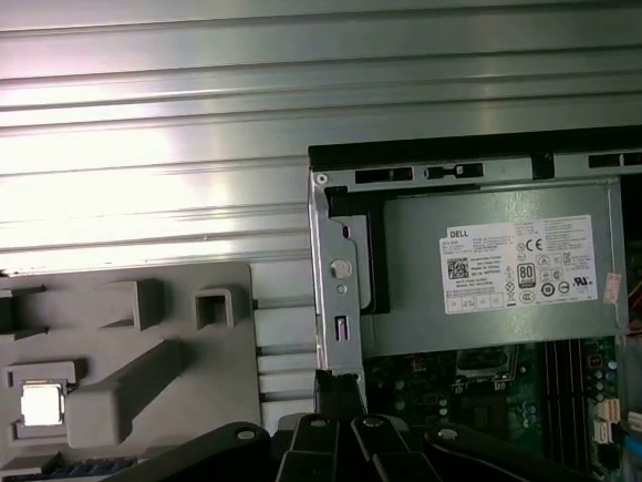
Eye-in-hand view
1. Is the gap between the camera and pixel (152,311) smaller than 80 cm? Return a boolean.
true
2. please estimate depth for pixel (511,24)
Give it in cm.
about 37.7 cm
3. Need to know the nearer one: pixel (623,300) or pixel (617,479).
pixel (623,300)
